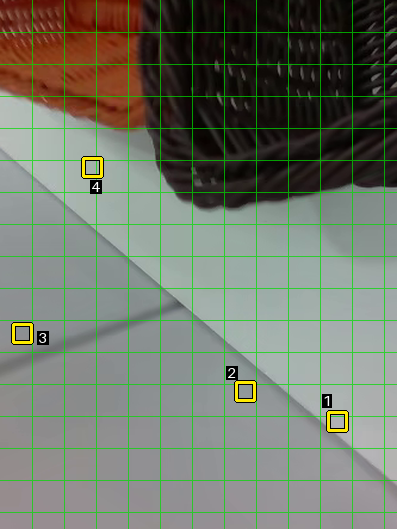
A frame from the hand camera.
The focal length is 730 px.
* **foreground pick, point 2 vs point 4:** Point 2.
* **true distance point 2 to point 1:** 6.4 centimetres.
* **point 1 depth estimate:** 43.3 centimetres.
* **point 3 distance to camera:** 44.1 centimetres.
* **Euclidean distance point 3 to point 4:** 15.3 centimetres.
